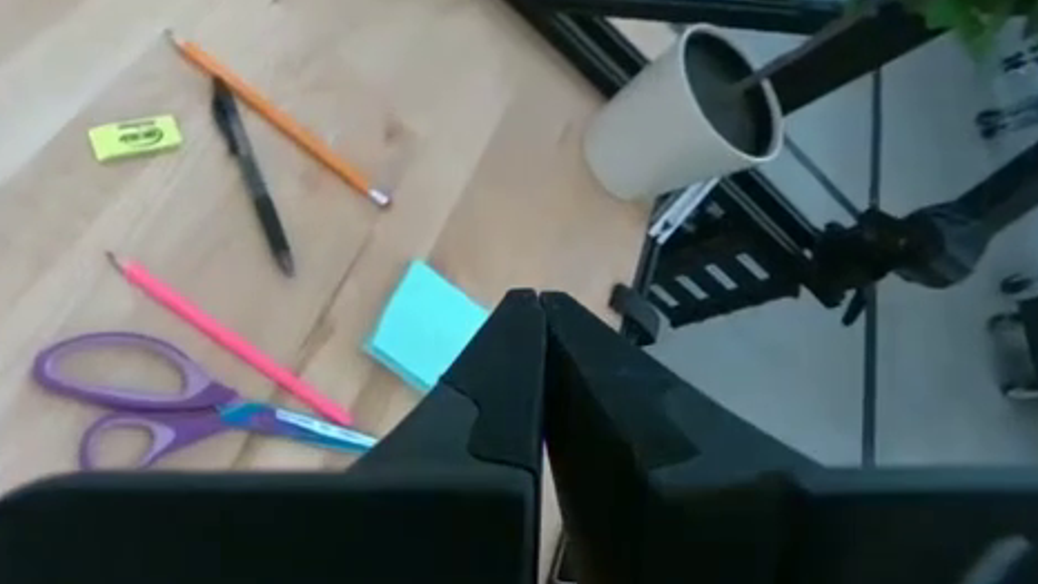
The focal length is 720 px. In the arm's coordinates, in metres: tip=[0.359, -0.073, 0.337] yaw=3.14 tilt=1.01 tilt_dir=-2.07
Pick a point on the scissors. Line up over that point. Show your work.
Scissors: pixel (185, 415)
Where the gripper would land: (78, 504)
Offset right in the picture ≈ 0.041 m
Offset up in the picture ≈ 0.047 m
Picture right, in the arm's axes = (cos(yaw), sin(yaw)) = (cos(3.14), sin(3.14)) = (-1.000, 0.002)
Picture up, in the arm's axes = (-sin(yaw), cos(yaw)) = (-0.002, -1.000)
Move = offset right · picture right + offset up · picture up = 0.041 · (-1.000, 0.002) + 0.047 · (-0.002, -1.000) = (-0.041, -0.047) m
New position = tip + move = (0.359, -0.073) + (-0.041, -0.047) = (0.318, -0.120) m
Length of the move = √((-0.041)² + (-0.047)²) = 0.062 m
Lined up before moving (within 0.02 m)? 0.062 ≥ 0.02, so no
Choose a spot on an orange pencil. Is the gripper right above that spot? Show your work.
Orange pencil: pixel (190, 50)
Where the gripper would land: (78, 504)
Offset right in the picture ≈ 0.001 m
Offset up in the picture ≈ 0.278 m
Picture right, in the arm's axes = (cos(yaw), sin(yaw)) = (cos(3.14), sin(3.14)) = (-1.000, 0.002)
Picture up, in the arm's axes = (-sin(yaw), cos(yaw)) = (-0.002, -1.000)
Move = offset right · picture right + offset up · picture up = 0.001 · (-1.000, 0.002) + 0.278 · (-0.002, -1.000) = (-0.002, -0.278) m
New position = tip + move = (0.359, -0.073) + (-0.002, -0.278) = (0.357, -0.351) m
Length of the move = √((-0.002)² + (-0.278)²) = 0.278 m
Lined up (within 0.02 m)? 0.278 ≥ 0.02, so no
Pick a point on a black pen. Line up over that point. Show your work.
Black pen: pixel (226, 103)
Where the gripper would land: (78, 504)
Offset right in the picture ≈ 0.030 m
Offset up in the picture ≈ 0.247 m
Picture right, in the arm's axes = (cos(yaw), sin(yaw)) = (cos(3.14), sin(3.14)) = (-1.000, 0.002)
Picture up, in the arm's axes = (-sin(yaw), cos(yaw)) = (-0.002, -1.000)
Move = offset right · picture right + offset up · picture up = 0.030 · (-1.000, 0.002) + 0.247 · (-0.002, -1.000) = (-0.030, -0.247) m
New position = tip + move = (0.359, -0.073) + (-0.030, -0.247) = (0.329, -0.320) m
Length of the move = √((-0.030)² + (-0.247)²) = 0.249 m
Lined up before moving (within 0.02 m)? 0.249 ≥ 0.02, so no
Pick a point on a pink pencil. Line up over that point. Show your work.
Pink pencil: pixel (130, 270)
Where the gripper would land: (78, 504)
Offset right in the picture ≈ -0.002 m
Offset up in the picture ≈ 0.122 m
Picture right, in the arm's axes = (cos(yaw), sin(yaw)) = (cos(3.14), sin(3.14)) = (-1.000, 0.002)
Picture up, in the arm's axes = (-sin(yaw), cos(yaw)) = (-0.002, -1.000)
Move = offset right · picture right + offset up · picture up = -0.002 · (-1.000, 0.002) + 0.122 · (-0.002, -1.000) = (0.002, -0.122) m
New position = tip + move = (0.359, -0.073) + (0.002, -0.122) = (0.361, -0.195) m
Length of the move = √(0.002² + (-0.122)²) = 0.122 m
Lined up before moving (within 0.02 m)? 0.122 ≥ 0.02, so no
